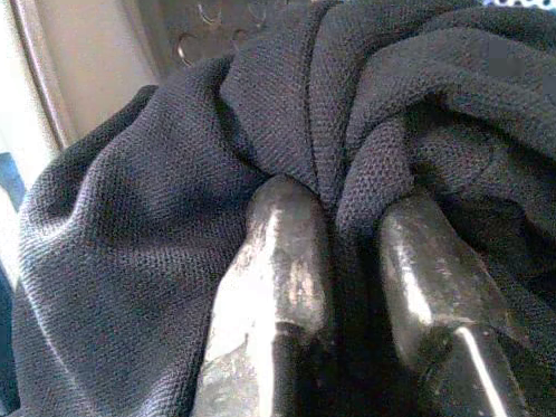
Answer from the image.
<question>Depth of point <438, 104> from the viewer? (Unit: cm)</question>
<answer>7.5 cm.</answer>
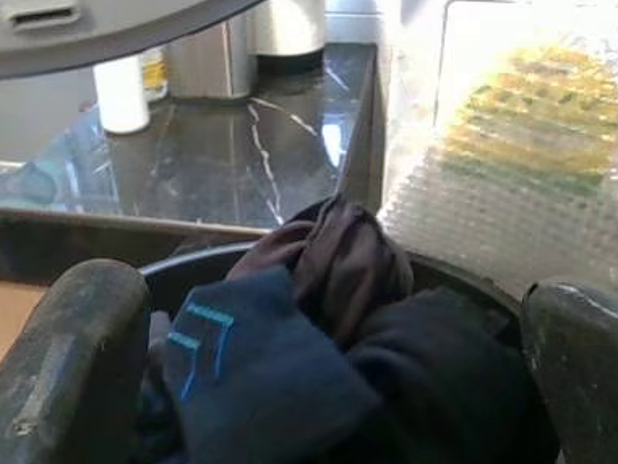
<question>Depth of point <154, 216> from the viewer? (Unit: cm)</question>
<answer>57.1 cm.</answer>
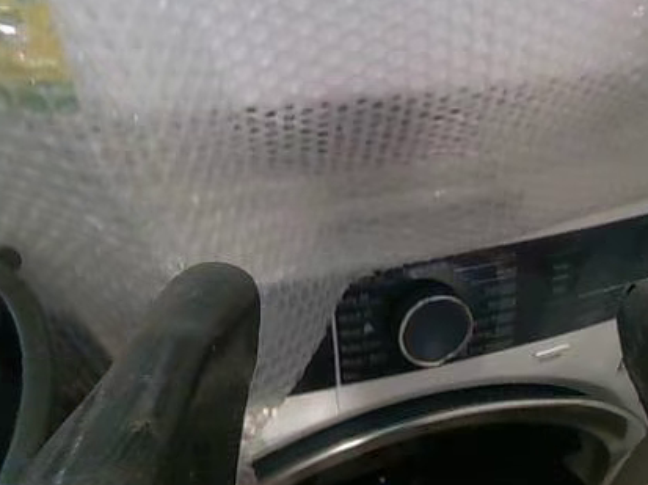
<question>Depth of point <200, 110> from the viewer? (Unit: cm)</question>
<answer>22.8 cm.</answer>
